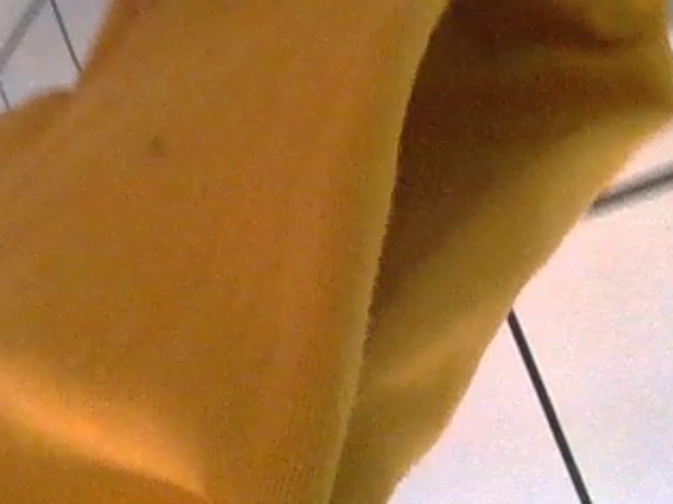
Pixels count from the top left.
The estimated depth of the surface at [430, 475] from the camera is 30.9 centimeters.
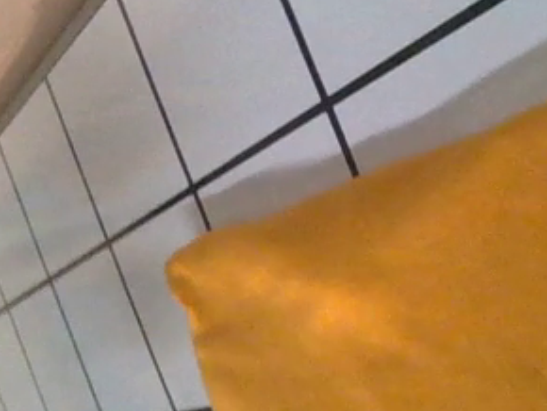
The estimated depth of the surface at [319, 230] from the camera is 25.2 centimeters.
